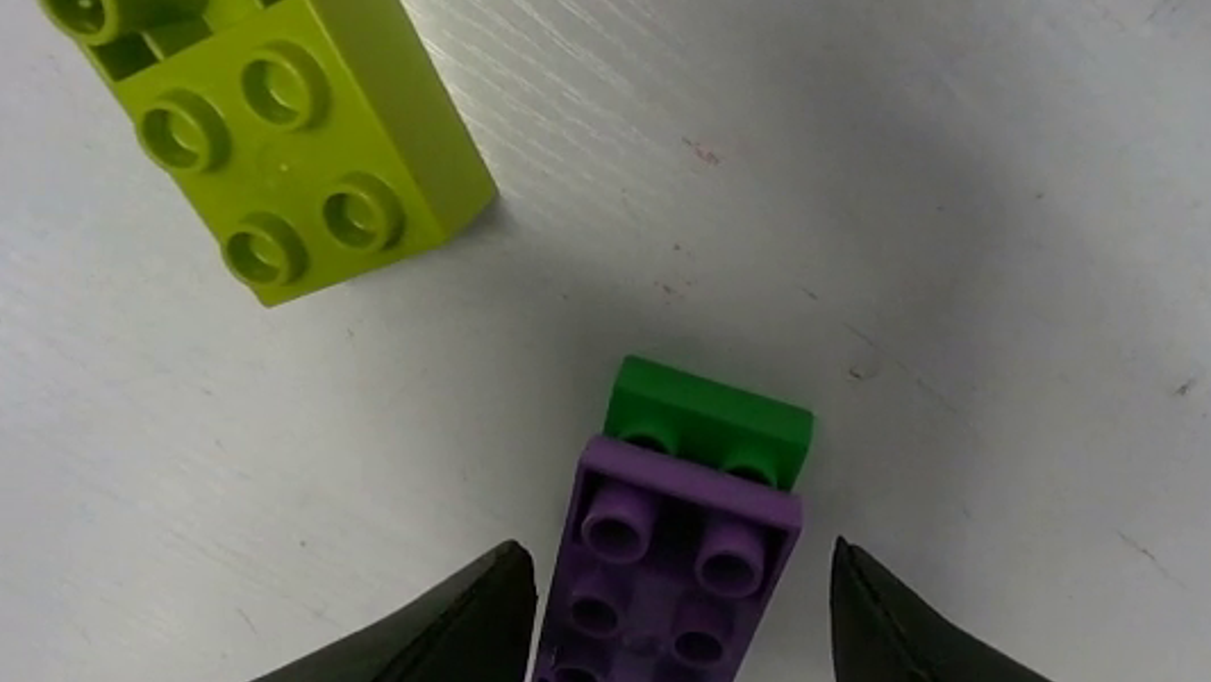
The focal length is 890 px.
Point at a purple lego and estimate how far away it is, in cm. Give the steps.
Location: (675, 546)
Edges: (552, 585), (747, 645)
Apparent span = √((747 - 552)² + (645 - 585)²) = 204 px
Real span ≈ 3.1 cm
Depth = focal length · real span / apparent span = 890 · 3.1 / 204 = 13.5 cm
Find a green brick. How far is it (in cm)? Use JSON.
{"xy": [255, 46], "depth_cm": 10.2}
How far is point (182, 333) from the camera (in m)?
0.15
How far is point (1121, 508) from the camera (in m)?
0.15
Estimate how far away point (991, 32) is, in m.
0.11
